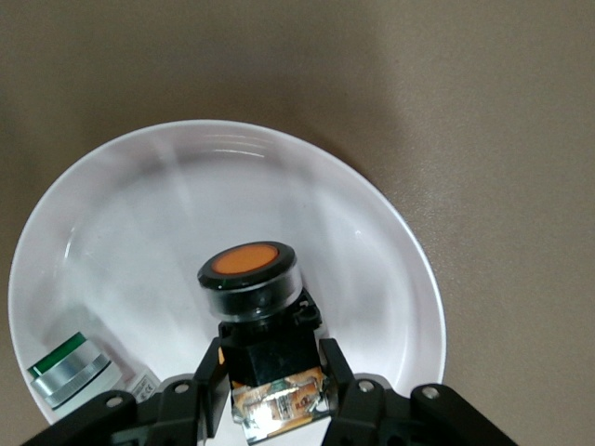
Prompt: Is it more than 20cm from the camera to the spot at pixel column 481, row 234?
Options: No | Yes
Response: No

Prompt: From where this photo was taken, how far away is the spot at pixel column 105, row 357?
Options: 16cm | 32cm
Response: 16cm

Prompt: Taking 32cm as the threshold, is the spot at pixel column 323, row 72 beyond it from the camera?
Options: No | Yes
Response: No

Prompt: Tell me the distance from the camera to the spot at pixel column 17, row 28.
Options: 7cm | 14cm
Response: 14cm

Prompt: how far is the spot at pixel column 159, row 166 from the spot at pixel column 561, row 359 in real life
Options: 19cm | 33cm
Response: 19cm

